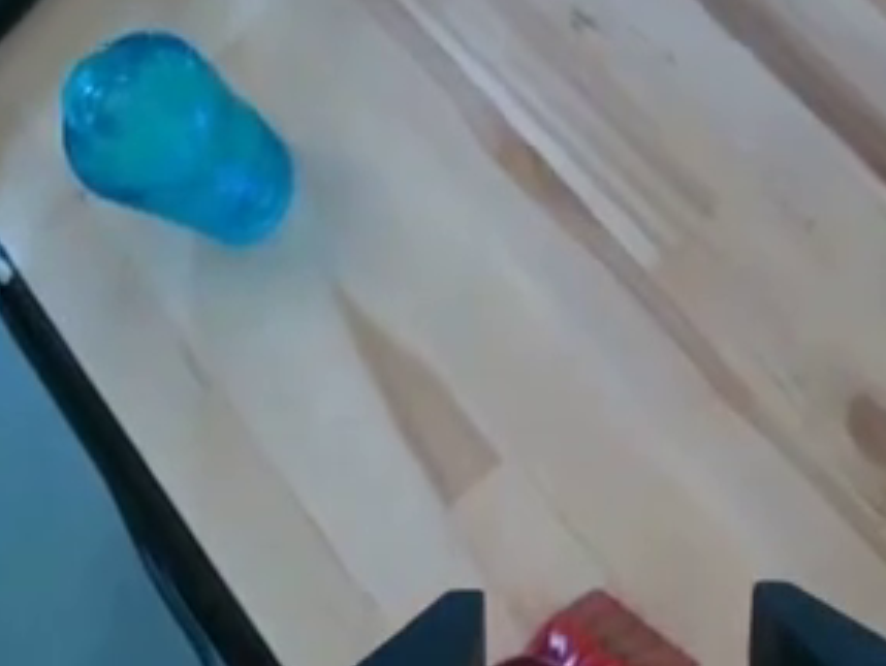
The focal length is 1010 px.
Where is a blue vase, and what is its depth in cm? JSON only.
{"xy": [171, 147], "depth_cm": 38.7}
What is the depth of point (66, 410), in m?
0.487
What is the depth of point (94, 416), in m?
0.482
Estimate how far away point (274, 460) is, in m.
0.449
